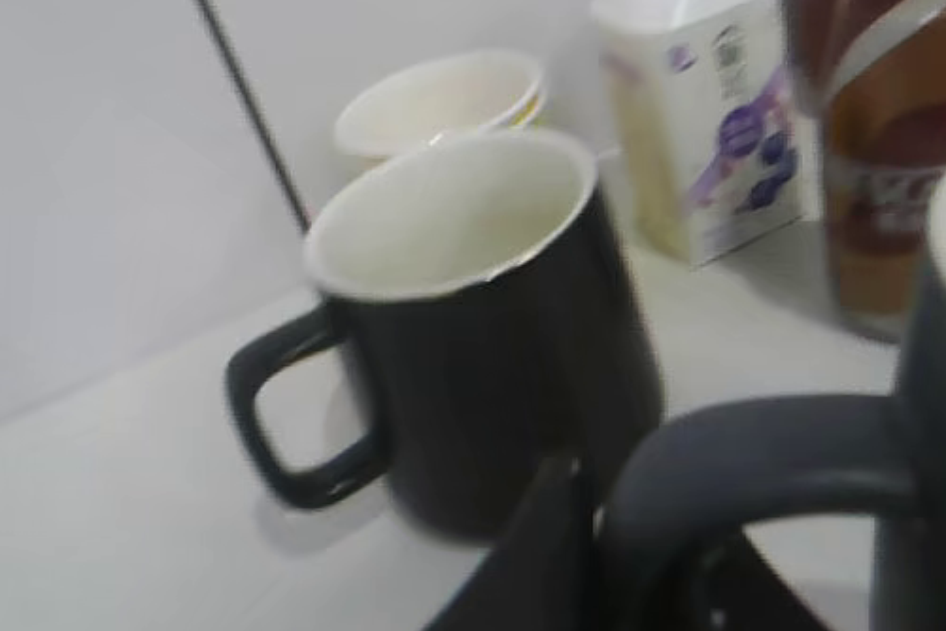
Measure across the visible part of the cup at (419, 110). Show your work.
True size ~ 7.2 cm
Opposite edges: (335, 135), (542, 75)
Size in pixels = sqrt((542 - 335)**2 + (135 - 75)**2) = 216 px
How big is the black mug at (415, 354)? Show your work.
True size ~ 10.7 cm
Opposite edges: (232, 410), (631, 288)
Size in pixels = sqrt((631 - 232)**2 + (410 - 288)**2) = 417 px
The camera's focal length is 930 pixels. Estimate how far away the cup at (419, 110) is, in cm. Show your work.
Depth = focal length * true size / size in pixels = 930 * 7.2 / 216 = 31.0 cm
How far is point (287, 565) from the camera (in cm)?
27.0
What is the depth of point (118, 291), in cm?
36.2
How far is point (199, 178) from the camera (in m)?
0.361
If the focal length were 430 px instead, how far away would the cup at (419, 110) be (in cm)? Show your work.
Depth = focal length * true size / size in pixels = 430 * 7.2 / 216 = 14.3 cm
